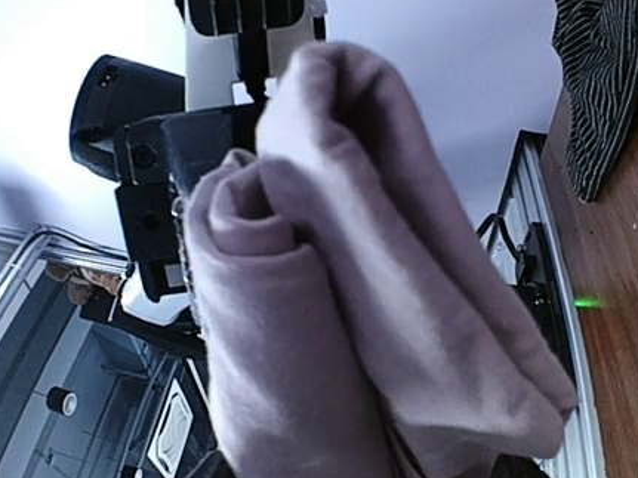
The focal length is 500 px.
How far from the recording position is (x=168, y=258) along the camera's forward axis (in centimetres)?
17.9

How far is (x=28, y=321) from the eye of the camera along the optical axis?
3231 millimetres

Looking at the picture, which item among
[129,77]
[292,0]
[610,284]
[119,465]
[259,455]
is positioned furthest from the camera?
[119,465]

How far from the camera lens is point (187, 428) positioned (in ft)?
12.763

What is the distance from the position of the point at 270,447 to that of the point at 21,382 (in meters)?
3.594

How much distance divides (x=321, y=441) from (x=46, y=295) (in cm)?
396.0

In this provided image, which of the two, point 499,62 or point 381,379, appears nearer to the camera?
point 381,379

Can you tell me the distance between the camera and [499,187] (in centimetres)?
58.3

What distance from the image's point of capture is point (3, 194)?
73.2cm

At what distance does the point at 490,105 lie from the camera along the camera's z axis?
0.503 metres

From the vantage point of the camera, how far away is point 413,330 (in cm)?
6.5

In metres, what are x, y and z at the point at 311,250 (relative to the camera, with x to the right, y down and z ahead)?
(-0.001, 0.002, 0.070)

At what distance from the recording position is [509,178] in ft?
1.856

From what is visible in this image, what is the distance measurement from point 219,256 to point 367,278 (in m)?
0.020

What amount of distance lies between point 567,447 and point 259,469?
1.077 ft

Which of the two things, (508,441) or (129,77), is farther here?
(129,77)

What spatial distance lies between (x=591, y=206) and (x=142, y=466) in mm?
4365

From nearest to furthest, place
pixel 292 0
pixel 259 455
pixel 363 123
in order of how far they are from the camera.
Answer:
pixel 363 123
pixel 259 455
pixel 292 0

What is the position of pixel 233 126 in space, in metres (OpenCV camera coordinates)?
(-0.025, -0.032, 0.141)

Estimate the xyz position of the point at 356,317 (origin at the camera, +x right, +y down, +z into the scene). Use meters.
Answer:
(0.005, 0.011, 0.072)

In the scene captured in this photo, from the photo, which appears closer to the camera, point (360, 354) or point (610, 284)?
point (360, 354)

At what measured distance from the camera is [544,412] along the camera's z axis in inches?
2.58

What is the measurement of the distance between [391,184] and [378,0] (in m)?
0.438
